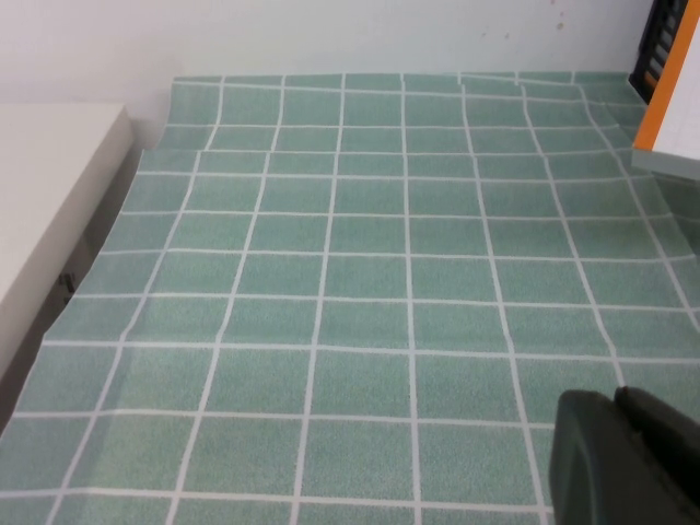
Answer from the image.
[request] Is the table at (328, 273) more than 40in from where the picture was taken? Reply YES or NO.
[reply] NO.
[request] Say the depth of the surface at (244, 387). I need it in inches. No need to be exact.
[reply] I'd estimate 14in.
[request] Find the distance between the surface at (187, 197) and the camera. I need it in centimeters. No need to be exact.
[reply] It's about 48cm away.
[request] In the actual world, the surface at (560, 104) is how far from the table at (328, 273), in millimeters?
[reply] About 290mm, straight-line.
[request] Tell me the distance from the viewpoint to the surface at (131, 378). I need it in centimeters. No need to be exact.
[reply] Approximately 35cm.
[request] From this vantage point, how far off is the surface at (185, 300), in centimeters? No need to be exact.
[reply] The camera is 40cm from the surface at (185, 300).
